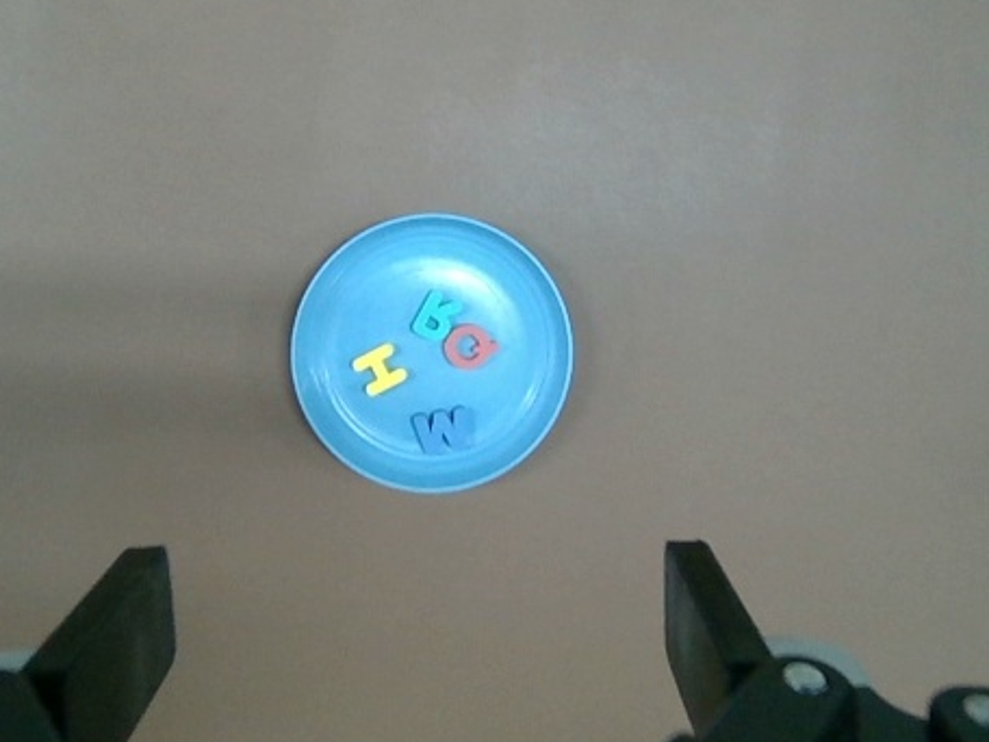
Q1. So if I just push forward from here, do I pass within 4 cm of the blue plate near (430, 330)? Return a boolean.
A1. False

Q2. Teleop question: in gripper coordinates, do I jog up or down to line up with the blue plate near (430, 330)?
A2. Down

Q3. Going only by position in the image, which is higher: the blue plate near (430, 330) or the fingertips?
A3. The blue plate near (430, 330)

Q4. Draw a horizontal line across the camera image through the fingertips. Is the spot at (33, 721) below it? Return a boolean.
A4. True

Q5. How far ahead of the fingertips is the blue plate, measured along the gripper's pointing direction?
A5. 43.4 cm

